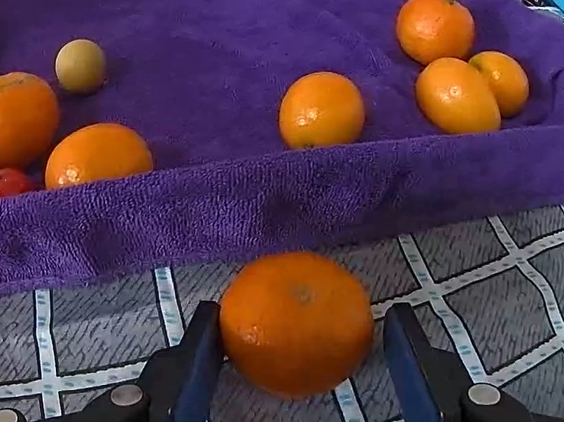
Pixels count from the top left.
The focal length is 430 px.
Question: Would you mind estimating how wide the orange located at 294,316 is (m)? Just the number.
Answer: 0.038

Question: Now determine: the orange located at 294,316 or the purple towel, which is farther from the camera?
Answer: purple towel

